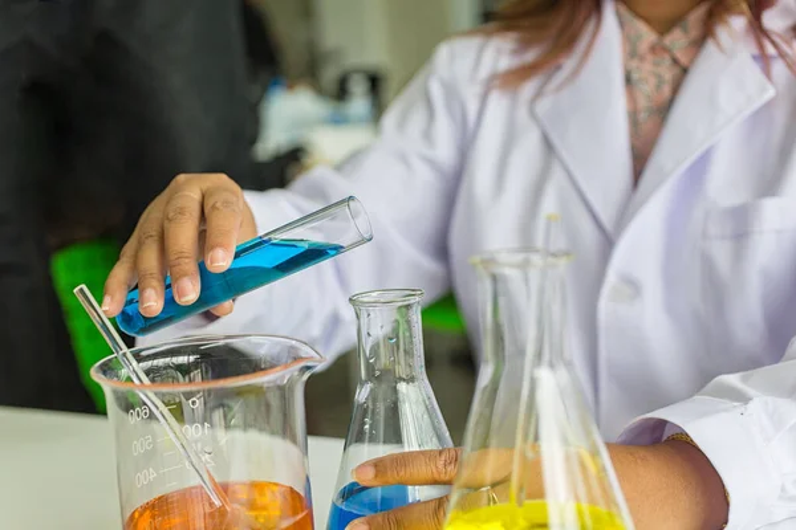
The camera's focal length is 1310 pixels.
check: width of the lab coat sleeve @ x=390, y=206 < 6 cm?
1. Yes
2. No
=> 2.
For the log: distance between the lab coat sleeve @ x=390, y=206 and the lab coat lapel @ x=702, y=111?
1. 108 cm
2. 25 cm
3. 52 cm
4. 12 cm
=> 2.
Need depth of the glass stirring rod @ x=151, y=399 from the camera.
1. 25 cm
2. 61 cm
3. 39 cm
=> 2.
